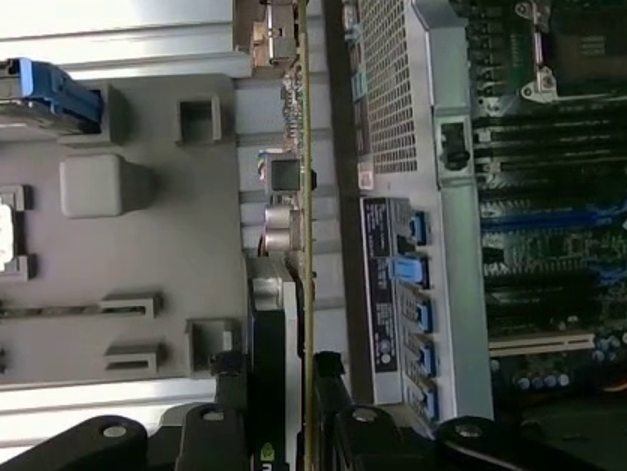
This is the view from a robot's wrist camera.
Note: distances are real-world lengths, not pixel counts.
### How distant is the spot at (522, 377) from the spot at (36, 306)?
Roughly 33.6 centimetres.

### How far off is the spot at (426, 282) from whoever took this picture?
It's roughly 27.9 centimetres from the lens.

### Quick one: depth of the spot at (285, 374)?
Roughly 14.4 centimetres from the viewpoint.

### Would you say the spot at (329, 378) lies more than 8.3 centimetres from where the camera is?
Yes.

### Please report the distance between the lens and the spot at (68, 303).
That's 39.6 centimetres.

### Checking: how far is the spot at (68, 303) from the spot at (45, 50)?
Straight line: 17.8 centimetres.

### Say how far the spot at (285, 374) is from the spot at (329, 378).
They're about 1.0 centimetres apart.

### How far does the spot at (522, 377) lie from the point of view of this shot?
It's 42.5 centimetres away.

